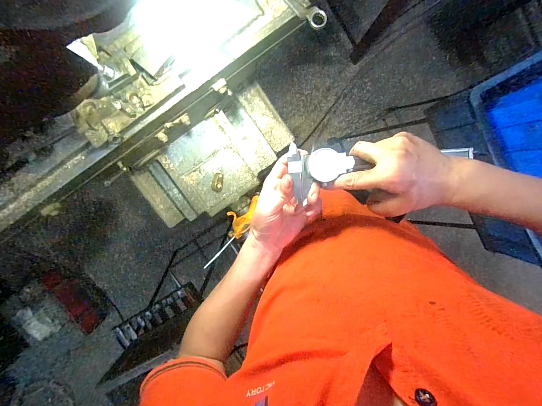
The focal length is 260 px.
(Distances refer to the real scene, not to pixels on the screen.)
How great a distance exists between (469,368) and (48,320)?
5.426 ft

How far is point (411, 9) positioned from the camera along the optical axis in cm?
110.3

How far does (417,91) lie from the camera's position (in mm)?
1279

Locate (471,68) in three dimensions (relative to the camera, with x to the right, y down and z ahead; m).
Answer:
(0.915, -0.616, 1.178)

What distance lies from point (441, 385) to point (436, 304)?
6.8 cm

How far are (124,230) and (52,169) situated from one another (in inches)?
39.85

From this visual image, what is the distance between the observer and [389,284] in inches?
9.85

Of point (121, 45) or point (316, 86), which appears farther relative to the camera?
point (316, 86)

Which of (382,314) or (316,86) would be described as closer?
(382,314)

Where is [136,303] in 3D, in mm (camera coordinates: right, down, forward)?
(-747, 561, 1433)

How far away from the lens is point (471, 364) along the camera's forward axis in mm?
173

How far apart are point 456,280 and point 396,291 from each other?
0.057 meters

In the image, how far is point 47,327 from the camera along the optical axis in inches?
48.54

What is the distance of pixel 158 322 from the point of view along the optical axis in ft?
2.310

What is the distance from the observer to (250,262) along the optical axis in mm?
354

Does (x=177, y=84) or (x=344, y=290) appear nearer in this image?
(x=344, y=290)

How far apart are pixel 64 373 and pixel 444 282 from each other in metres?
1.845

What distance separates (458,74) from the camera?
121.3cm

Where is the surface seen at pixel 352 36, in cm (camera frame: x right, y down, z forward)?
(37.7, -77.3, 119.6)

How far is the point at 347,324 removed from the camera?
0.234 metres

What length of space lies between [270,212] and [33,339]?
156.5 cm

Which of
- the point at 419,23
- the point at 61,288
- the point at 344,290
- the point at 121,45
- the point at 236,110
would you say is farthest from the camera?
the point at 61,288

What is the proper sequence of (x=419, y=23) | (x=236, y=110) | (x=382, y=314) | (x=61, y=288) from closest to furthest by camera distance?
(x=382, y=314) → (x=236, y=110) → (x=419, y=23) → (x=61, y=288)
